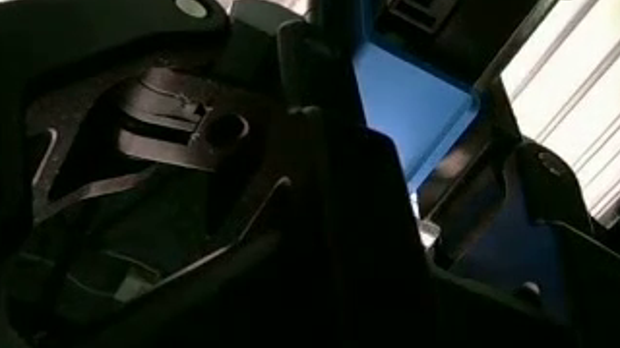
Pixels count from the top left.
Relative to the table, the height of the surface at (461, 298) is 0.398 metres.
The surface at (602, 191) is 0.000 metres above the table.
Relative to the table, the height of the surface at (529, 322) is 0.398 metres.
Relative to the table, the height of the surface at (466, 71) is 0.341 metres.
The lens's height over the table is 0.458 metres.
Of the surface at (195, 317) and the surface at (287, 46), the surface at (287, 46) is lower.
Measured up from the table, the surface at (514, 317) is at 0.398 metres.
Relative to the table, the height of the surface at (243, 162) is 0.368 metres.
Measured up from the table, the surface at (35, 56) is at 0.383 metres.
